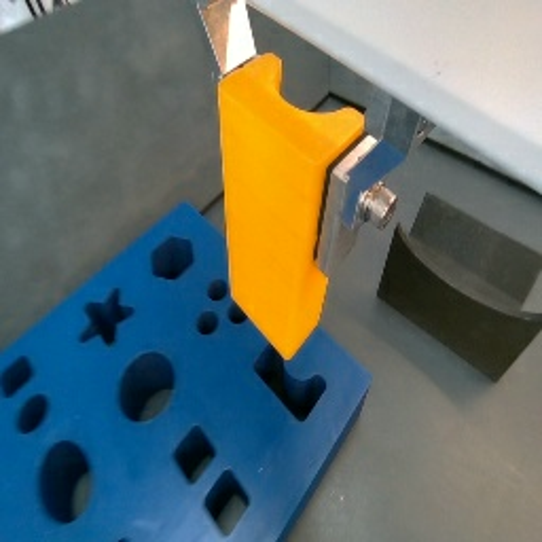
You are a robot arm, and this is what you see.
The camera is 11.0 inches above the table.
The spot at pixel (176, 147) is 2.2 inches above the table.
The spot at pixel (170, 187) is 1.4 inches above the table.
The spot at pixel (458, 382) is 0.0 inches above the table.
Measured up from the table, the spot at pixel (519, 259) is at 1.1 inches.
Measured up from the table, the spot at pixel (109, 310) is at 1.7 inches.
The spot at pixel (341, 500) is 0.0 inches above the table.
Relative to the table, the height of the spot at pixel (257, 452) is 2.0 inches.
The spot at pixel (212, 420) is 2.0 inches above the table.
